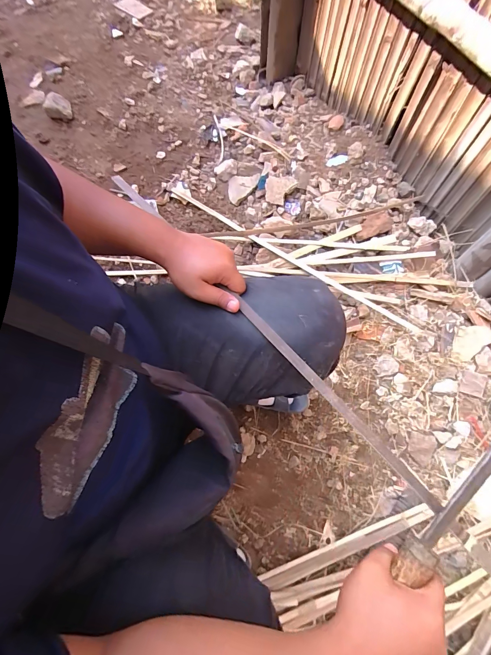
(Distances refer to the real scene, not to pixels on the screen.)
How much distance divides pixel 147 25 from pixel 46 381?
1.73 meters

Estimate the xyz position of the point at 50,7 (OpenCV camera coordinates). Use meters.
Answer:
(-0.870, -1.431, 1.461)

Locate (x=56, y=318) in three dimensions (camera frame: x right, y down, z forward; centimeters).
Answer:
(-14.0, -0.6, 24.1)

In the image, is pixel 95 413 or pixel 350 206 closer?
pixel 95 413

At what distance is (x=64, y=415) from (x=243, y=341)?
0.23 m

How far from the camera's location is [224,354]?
43.3cm

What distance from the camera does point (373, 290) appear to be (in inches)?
34.25

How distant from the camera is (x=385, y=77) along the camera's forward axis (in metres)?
0.89

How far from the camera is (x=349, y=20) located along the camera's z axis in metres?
0.91

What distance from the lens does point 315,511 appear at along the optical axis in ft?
2.37

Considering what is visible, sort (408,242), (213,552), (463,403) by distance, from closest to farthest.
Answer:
(213,552) < (463,403) < (408,242)

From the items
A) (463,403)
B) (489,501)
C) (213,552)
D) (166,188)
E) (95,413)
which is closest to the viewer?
(95,413)

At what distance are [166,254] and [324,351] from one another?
24.3cm

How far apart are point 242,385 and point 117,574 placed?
0.24 meters

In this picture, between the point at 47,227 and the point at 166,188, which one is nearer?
the point at 47,227

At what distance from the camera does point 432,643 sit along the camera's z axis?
27.5 centimetres

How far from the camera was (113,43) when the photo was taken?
131.8cm

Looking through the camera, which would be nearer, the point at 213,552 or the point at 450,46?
the point at 213,552

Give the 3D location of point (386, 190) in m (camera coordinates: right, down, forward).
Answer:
(0.408, -0.397, 0.948)

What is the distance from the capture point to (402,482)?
0.73m

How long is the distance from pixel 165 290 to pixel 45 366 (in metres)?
0.28

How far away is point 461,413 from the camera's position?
75.5cm

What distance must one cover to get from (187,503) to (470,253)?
0.87m
